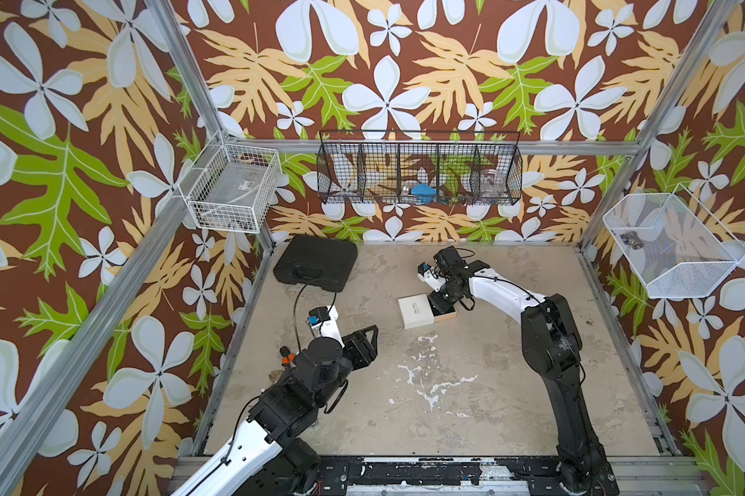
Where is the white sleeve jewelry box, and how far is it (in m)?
(416, 310), 1.007 m
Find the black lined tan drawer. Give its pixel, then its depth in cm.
(450, 312), 100.8 cm
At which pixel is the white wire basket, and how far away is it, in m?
(231, 185), 0.868 m
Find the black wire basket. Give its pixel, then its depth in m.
(378, 166), 0.996 m
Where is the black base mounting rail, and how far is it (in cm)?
(542, 476), 75.7 cm
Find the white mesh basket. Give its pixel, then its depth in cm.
(675, 248), 83.4 cm
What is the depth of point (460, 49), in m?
0.77
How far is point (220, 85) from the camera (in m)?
0.84
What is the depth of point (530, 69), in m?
0.80
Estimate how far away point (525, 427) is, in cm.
83.5
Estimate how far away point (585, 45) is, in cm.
76.6
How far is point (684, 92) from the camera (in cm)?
81.9
